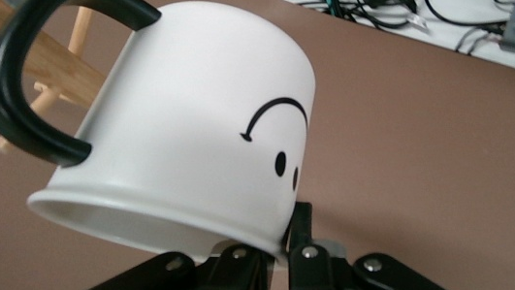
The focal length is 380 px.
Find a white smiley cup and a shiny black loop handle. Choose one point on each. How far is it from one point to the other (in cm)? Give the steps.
White smiley cup: pixel (182, 160), depth ≈ 10.9 cm
Shiny black loop handle: pixel (25, 130), depth ≈ 10.0 cm
Gap in the image plane ≈ 4.1 cm
Depth gap = 10.9 - 10.0 = 0.9 cm
Distance = sqrt(gap in the image plane^2 + depth gap^2) = sqrt(4.1^2 + 0.9^2) = 4.2 cm
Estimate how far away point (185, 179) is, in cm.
10.7
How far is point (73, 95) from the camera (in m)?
0.28
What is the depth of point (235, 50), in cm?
13.6
